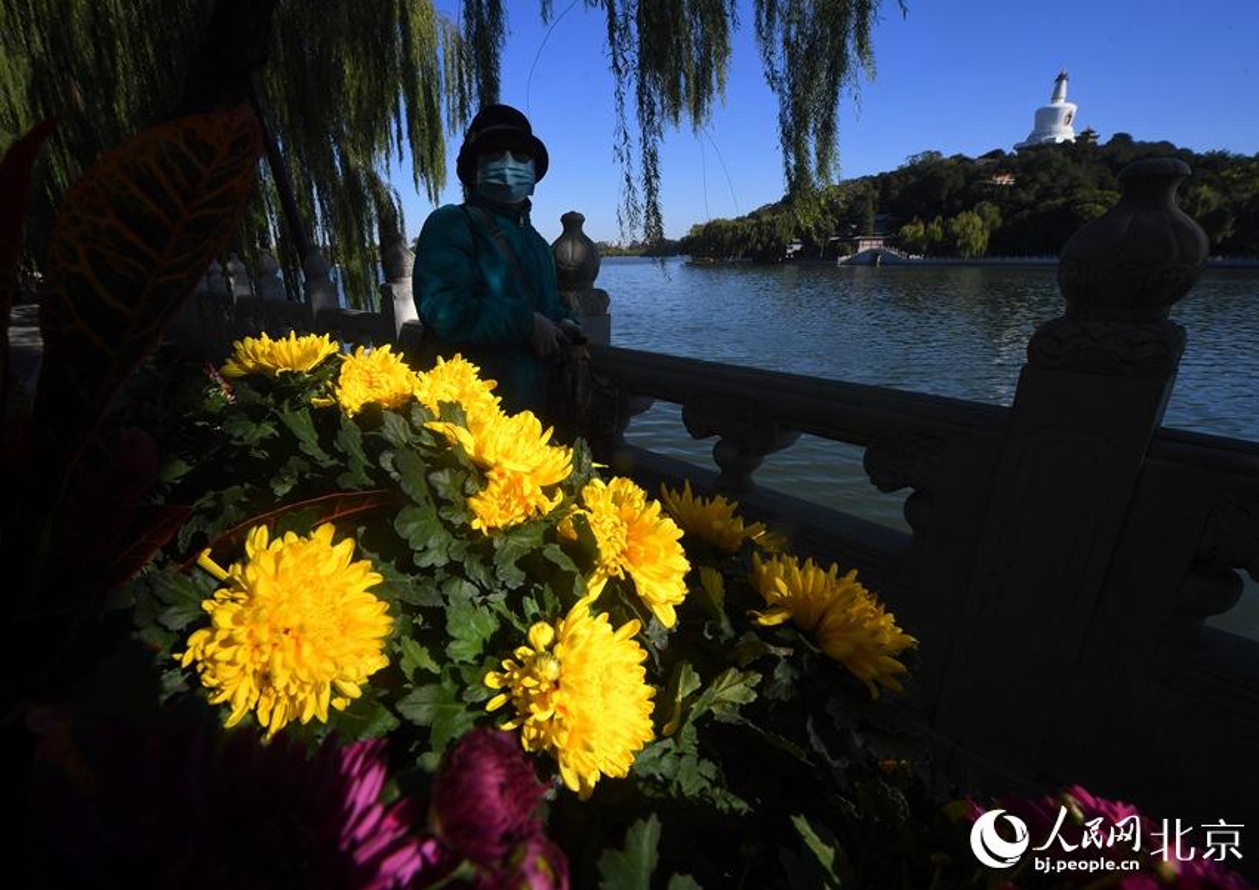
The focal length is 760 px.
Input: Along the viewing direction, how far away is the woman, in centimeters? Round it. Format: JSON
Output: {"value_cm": 245}
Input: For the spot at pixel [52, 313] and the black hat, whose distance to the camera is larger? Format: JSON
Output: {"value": "black hat"}
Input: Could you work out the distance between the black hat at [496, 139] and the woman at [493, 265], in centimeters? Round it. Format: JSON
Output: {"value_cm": 39}
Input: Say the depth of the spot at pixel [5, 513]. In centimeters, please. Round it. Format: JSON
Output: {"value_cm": 76}
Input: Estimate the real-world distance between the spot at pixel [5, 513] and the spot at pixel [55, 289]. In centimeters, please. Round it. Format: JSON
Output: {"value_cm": 24}
